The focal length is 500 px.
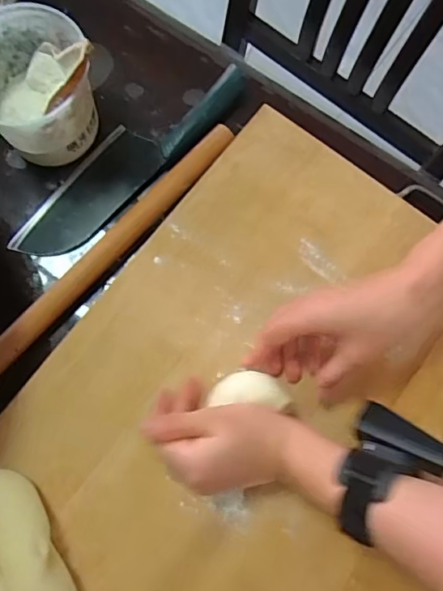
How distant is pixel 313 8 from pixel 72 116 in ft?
1.62

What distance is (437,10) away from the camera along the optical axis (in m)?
0.64

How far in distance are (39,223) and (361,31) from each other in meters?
0.55

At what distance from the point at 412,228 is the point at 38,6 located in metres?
0.39

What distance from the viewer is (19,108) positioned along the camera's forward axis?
0.46 meters

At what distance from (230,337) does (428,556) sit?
22.2cm

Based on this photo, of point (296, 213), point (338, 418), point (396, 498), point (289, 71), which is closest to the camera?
point (396, 498)

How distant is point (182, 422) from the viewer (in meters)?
0.38

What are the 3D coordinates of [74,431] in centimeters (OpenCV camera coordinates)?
(-13.0, 11.8, 43.3)

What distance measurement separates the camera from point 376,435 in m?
0.38

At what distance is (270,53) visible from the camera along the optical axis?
0.82 metres

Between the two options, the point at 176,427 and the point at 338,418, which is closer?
the point at 176,427

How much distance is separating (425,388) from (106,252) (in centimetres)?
31.4

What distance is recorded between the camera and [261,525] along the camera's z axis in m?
0.43

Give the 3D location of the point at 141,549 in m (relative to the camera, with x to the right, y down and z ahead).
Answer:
(-0.068, 0.211, 0.416)

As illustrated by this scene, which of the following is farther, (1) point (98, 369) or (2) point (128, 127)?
(2) point (128, 127)

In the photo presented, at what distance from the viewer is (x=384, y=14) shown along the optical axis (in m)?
0.69

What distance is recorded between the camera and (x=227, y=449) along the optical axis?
0.36 metres

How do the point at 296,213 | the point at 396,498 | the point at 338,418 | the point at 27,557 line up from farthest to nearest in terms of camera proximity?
the point at 296,213
the point at 338,418
the point at 27,557
the point at 396,498

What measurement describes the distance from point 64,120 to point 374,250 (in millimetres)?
306

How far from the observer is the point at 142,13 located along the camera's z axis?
0.55 metres

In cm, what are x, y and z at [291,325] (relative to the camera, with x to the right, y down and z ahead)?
(5.2, 2.3, 38.7)

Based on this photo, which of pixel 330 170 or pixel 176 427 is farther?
pixel 330 170
